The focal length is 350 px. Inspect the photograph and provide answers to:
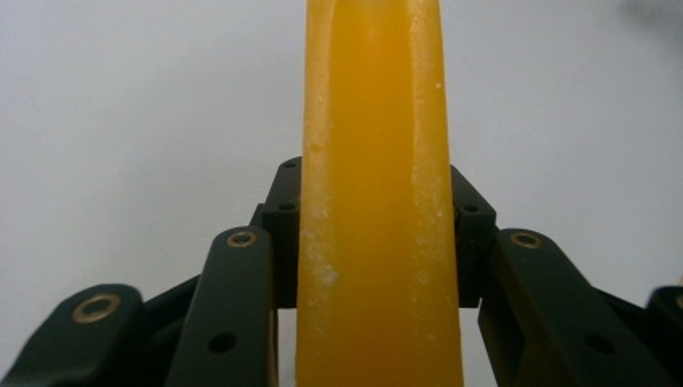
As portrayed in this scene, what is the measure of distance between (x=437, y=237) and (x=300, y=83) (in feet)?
0.517

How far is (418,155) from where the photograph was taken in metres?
0.078

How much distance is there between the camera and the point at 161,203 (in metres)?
0.176

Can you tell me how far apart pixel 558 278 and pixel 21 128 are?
242mm

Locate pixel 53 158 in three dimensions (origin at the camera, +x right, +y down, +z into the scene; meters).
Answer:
(-0.147, -0.017, 0.177)

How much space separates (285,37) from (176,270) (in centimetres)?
14.8

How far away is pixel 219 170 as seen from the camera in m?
0.185

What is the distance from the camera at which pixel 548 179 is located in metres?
0.203

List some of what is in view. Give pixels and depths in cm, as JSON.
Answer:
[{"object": "block", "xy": [379, 200], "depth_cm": 7.5}]

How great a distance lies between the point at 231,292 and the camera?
61mm

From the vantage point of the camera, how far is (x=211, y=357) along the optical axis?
49mm

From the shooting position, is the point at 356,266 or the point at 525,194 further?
the point at 525,194

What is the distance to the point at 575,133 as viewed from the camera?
0.215 metres

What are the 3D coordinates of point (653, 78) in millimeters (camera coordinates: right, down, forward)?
(213, -78, 236)

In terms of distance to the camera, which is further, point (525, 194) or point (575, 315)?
point (525, 194)

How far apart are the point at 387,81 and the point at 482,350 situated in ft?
0.481

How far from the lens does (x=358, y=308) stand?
2.74 inches
